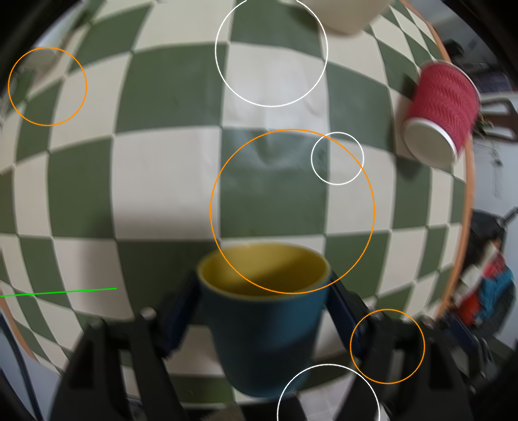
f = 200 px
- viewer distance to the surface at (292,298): 7.1 cm
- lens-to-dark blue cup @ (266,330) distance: 7.2 cm
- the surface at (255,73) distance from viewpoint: 11.3 cm
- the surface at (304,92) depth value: 12.3 cm
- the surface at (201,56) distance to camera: 10.2 cm
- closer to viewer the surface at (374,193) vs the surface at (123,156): The surface at (123,156)
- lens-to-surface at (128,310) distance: 12.4 cm
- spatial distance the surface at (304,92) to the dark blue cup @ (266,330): 15.1 cm
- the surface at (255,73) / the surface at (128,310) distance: 20.6 cm
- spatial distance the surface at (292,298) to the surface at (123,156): 13.1 cm
